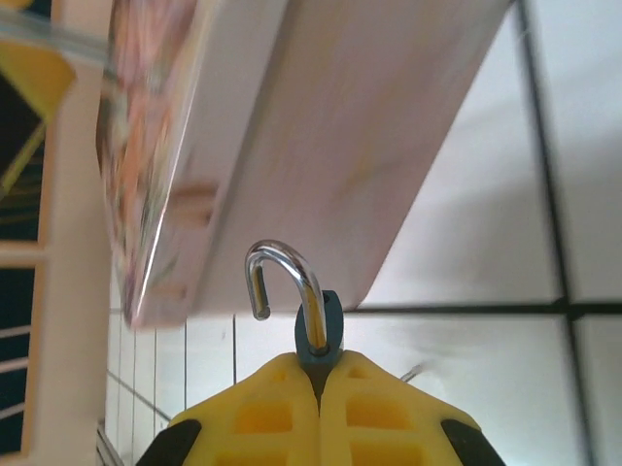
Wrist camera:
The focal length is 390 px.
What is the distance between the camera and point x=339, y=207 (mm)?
Approximately 124 mm
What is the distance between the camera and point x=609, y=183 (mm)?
Approximately 91 mm
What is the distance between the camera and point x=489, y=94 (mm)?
Approximately 117 mm
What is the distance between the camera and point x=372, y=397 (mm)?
Approximately 71 mm
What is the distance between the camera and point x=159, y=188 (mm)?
Approximately 95 mm
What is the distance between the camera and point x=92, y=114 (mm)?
Approximately 760 mm
